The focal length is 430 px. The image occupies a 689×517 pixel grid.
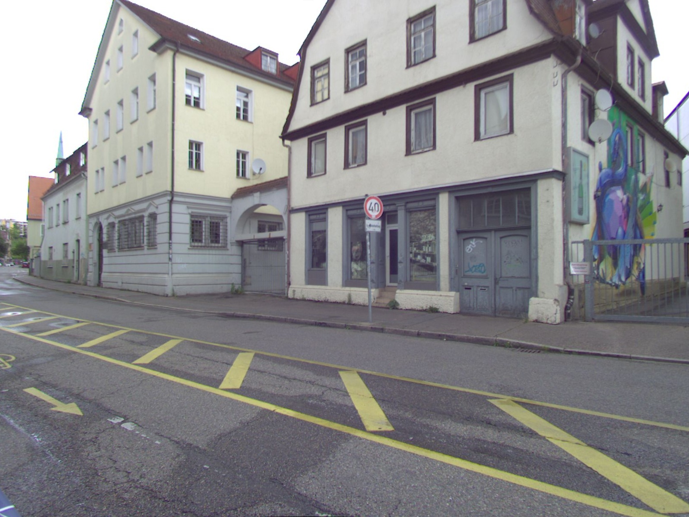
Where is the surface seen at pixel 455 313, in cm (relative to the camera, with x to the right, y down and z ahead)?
(311, 151, 1243)

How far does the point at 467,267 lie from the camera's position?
1267cm

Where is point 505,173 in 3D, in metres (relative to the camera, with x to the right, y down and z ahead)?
(4.23, -2.17, 11.70)

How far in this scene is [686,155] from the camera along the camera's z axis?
73.0ft

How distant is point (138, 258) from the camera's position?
67.5ft

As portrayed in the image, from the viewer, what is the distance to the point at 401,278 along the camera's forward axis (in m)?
13.8

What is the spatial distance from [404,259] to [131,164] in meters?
15.3

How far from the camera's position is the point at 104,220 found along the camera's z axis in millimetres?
24212

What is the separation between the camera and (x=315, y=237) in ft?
55.2

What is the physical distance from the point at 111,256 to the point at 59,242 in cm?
1303

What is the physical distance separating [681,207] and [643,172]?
6.67 m

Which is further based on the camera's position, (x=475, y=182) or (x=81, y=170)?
(x=81, y=170)

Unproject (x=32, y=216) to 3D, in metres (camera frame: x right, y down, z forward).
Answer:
(-39.18, -5.11, 51.05)

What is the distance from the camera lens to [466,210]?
13.5 m

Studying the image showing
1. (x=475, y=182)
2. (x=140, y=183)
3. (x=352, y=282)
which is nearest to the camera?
(x=475, y=182)

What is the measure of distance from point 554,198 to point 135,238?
63.9ft

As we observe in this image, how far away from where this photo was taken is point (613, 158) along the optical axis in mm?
14312

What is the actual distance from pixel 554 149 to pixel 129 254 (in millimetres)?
19508

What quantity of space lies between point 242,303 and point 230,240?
5.51 metres

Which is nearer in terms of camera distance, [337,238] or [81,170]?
[337,238]

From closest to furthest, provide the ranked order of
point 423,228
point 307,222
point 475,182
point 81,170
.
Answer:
point 475,182, point 423,228, point 307,222, point 81,170

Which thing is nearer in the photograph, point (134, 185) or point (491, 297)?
point (491, 297)

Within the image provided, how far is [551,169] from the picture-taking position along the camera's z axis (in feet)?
35.8
